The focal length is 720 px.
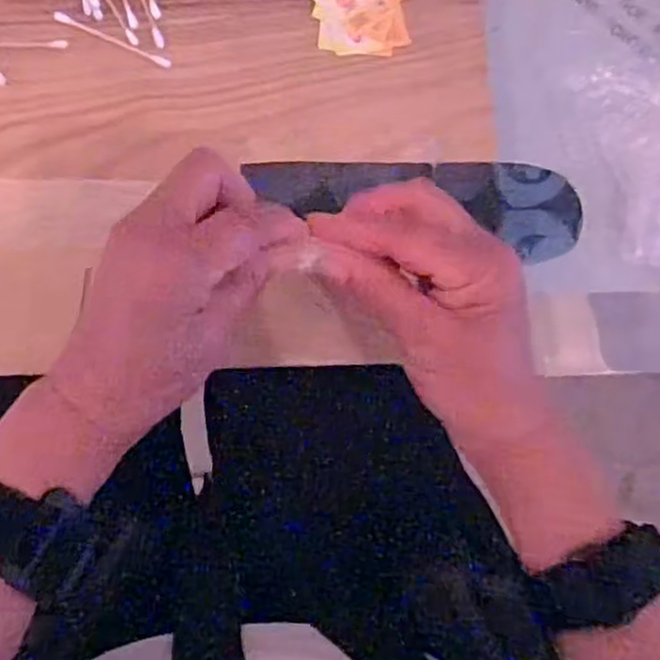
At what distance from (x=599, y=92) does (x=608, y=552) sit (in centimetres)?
31.1

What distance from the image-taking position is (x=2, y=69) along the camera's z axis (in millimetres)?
378

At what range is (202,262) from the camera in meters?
0.287

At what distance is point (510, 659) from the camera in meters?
0.326

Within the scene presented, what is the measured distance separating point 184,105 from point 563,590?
300 mm

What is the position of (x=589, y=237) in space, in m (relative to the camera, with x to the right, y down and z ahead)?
(0.166, -0.064, 0.483)

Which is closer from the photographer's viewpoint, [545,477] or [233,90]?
[545,477]

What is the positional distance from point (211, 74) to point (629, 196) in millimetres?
281

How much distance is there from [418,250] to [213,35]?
0.617ft

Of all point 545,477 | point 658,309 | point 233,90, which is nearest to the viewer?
point 545,477

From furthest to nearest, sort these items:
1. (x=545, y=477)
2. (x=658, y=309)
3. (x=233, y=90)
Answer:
(x=658, y=309) > (x=233, y=90) > (x=545, y=477)

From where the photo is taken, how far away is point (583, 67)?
48.9cm

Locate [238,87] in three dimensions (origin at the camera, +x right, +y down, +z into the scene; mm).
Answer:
(-53, -141, 399)

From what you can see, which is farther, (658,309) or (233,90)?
(658,309)

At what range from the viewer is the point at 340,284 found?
0.326 metres

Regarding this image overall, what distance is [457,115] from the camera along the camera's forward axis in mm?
422

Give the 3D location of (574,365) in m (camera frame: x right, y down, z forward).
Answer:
(0.150, 0.018, 0.479)

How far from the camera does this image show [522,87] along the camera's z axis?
486 mm

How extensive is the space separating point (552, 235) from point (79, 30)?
297 millimetres

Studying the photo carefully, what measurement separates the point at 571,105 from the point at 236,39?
0.770 feet

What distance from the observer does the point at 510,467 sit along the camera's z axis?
0.324 meters

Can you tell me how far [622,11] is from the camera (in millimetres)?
491
